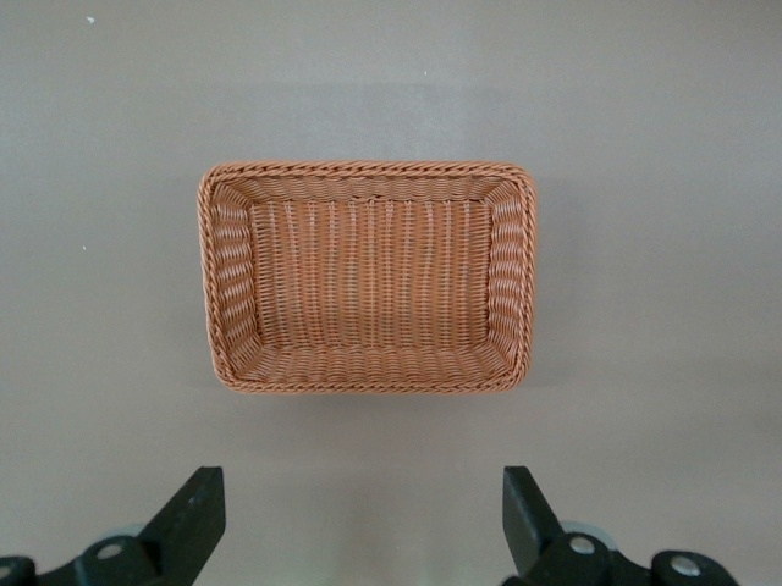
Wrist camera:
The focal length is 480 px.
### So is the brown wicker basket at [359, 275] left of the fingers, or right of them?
left

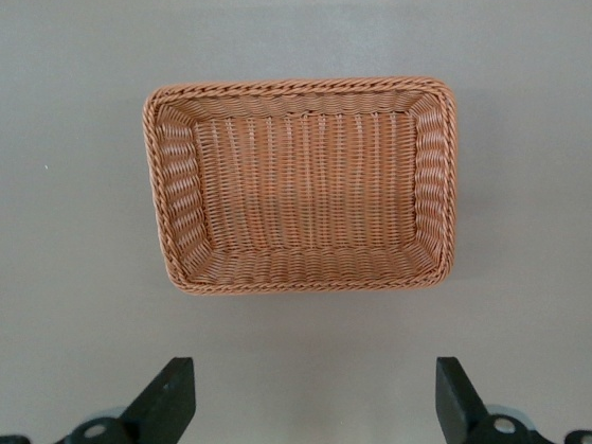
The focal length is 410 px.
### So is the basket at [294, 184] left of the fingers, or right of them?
left

